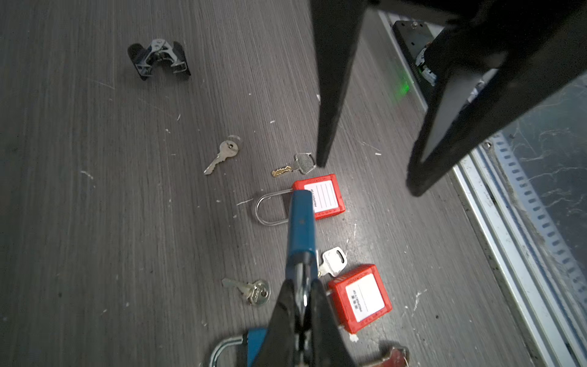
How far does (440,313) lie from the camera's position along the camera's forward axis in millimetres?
214

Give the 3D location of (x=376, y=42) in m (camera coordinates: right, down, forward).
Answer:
(0.122, -0.202, 0.334)

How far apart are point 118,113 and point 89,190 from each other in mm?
75

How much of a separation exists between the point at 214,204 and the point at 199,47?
18.7 centimetres

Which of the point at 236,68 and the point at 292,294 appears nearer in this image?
the point at 292,294

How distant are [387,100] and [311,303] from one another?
0.955 feet

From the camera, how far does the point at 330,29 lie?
0.066 meters

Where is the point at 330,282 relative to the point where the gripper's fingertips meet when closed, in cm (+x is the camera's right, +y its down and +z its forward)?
(2.9, 4.2, 9.7)

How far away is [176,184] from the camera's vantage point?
19.5cm

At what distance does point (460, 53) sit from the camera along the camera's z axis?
9.1cm

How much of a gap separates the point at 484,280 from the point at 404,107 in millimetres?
226

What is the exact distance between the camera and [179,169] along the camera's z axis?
0.200m

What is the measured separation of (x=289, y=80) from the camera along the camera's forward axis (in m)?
0.268

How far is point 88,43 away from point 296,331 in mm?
329

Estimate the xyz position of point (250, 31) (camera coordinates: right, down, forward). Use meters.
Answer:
(-0.069, -0.183, 0.279)

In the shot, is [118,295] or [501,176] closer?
[118,295]

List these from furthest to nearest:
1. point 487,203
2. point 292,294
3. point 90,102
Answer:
point 487,203 → point 90,102 → point 292,294

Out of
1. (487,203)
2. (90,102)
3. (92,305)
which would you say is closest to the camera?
(92,305)

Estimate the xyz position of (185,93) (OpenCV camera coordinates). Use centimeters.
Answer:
(-12.9, -8.5, 22.7)

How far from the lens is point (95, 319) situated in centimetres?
15.2

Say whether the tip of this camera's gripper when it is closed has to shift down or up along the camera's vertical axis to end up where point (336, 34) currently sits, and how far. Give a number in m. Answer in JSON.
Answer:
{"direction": "up", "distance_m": 0.093}

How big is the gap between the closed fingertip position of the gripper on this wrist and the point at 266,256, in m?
0.105

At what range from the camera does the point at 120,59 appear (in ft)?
0.733

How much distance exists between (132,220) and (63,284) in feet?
0.187

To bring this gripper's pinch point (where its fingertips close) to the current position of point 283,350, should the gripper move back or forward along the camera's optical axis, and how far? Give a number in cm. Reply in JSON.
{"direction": "back", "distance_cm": 3.6}

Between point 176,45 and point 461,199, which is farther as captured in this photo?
point 461,199

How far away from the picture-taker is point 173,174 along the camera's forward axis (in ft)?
0.647
